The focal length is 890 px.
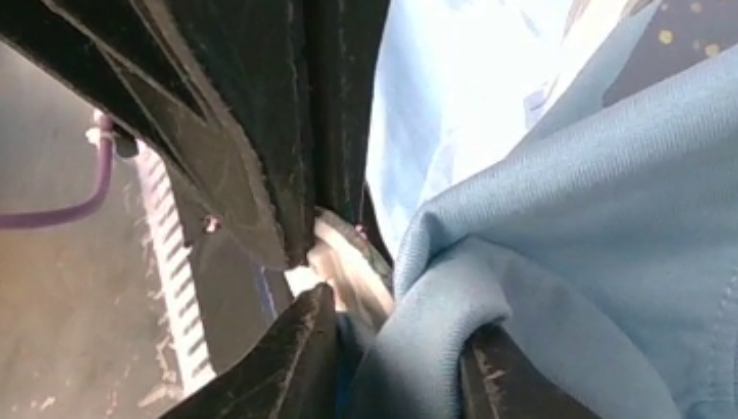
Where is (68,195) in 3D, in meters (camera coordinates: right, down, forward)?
(-0.182, -0.008, 0.545)

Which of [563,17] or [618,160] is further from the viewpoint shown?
[563,17]

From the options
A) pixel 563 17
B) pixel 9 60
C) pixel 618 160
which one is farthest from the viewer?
pixel 9 60

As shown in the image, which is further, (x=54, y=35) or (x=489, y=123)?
(x=489, y=123)

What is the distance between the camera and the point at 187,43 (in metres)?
0.090

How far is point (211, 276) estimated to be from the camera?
1.339ft

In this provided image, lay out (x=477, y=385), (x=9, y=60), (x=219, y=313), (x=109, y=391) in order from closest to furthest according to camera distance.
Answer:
(x=477, y=385)
(x=219, y=313)
(x=109, y=391)
(x=9, y=60)

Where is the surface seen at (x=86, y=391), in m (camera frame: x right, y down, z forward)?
(-0.149, 0.096, 0.473)

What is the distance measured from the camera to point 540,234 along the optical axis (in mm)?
137

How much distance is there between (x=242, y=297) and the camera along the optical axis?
15.21 inches

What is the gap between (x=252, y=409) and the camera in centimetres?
9.4

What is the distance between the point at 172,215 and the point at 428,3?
181mm

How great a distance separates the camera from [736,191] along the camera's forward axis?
137 mm

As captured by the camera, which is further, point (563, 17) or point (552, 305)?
point (563, 17)

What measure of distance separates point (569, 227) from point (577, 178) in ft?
0.038

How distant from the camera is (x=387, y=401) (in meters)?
0.119

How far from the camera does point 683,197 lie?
0.444ft

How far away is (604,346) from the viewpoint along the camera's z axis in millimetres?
147

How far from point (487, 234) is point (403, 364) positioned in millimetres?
27

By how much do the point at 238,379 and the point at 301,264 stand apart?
0.044m

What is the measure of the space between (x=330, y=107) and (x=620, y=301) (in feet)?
0.218

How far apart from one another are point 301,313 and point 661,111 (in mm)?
60

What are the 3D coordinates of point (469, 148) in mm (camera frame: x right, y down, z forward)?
(34, -21, 298)
